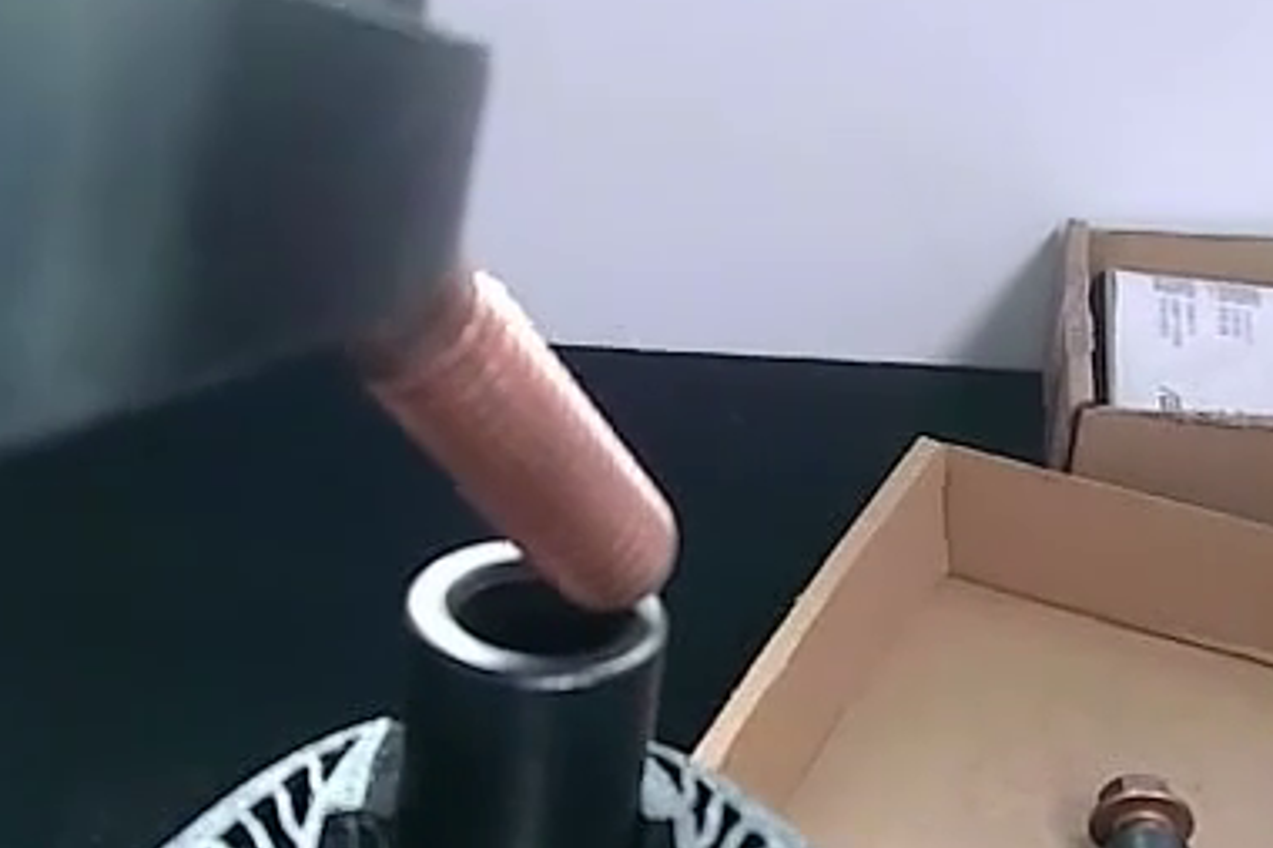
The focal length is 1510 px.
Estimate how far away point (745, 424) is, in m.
0.48
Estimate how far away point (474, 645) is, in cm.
11.4
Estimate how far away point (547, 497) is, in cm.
10.7
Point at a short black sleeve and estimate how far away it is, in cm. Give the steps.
Pixel: (534, 822)
Endpoints: (398, 790), (641, 821)
Size in pixels = sqrt((641 - 398)^2 + (821 - 790)^2) = 245 px
Physical size ≈ 2.0 cm
Depth = focal length * physical size / size in pixels = 1510 * 2.0 / 245 = 12.3 cm
